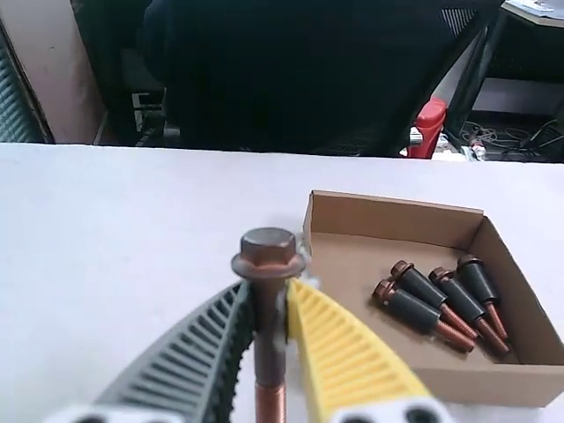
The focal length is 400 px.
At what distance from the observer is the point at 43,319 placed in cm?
25.5

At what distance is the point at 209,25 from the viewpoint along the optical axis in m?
0.505

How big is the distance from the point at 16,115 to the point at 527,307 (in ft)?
2.841

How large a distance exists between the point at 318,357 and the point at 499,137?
7.862 feet

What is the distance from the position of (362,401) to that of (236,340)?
3.5 cm

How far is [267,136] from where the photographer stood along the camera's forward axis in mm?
650

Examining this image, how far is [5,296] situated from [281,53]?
42.4 centimetres

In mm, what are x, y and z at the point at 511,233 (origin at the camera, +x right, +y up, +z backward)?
(221, -20, -388)

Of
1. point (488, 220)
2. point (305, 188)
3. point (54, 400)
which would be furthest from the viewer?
point (305, 188)

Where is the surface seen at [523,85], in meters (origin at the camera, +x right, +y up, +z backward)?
(1.303, 0.685, -2.158)

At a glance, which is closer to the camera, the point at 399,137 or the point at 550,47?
the point at 399,137

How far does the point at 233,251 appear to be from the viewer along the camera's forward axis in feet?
1.057

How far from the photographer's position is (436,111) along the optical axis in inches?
59.40

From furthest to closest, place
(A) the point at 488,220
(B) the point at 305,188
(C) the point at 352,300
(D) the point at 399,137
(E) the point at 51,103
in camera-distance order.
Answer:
(E) the point at 51,103 → (D) the point at 399,137 → (B) the point at 305,188 → (A) the point at 488,220 → (C) the point at 352,300

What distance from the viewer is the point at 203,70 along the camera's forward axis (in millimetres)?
557

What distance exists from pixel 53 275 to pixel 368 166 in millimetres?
327

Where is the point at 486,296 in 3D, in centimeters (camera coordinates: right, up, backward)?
(15.0, -6.2, -29.6)

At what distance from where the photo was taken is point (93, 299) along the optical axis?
0.893 feet

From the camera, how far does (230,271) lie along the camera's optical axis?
30.5cm

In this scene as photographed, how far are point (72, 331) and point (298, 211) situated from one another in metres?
0.205

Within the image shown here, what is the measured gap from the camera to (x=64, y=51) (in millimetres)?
966

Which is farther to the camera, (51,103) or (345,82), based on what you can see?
(51,103)

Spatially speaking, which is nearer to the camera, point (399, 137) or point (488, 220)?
point (488, 220)
